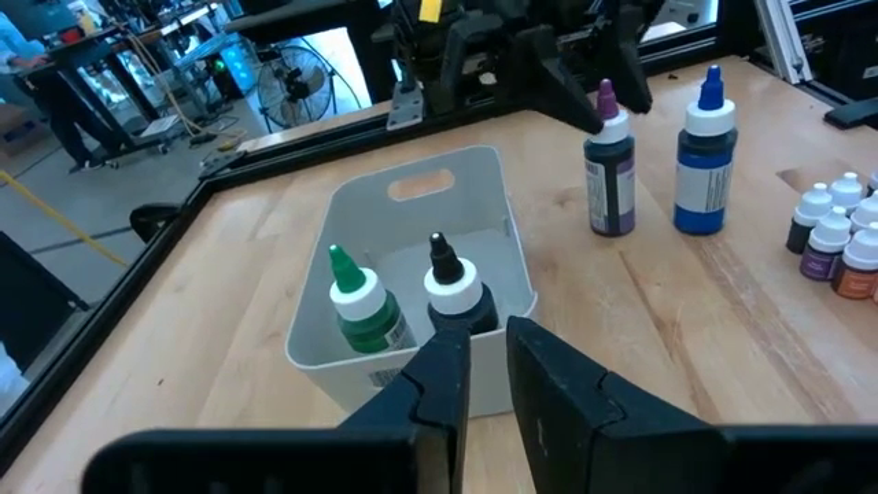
Toward which side of the image, left or right, must the blue bottle at column 708, row 136 move to be horizontally centred? -> Left.
The purple-tipped bottle at column 611, row 144 is the destination. Which way should the green-tipped bottle at column 376, row 331 be pushed: left or right? -> Right.
If the round white cap at column 358, row 303 were slid to the blue bottle at column 708, row 136, which way would it move in the image, down or up? -> Up.
Can you tell me if the round white cap at column 358, row 303 is right or left of the purple-tipped bottle at column 611, row 144 in this shot? -> Left.
For the gripper to avoid the purple-tipped bottle at column 611, row 144, is the correct image-space direction down or up? -> Down.
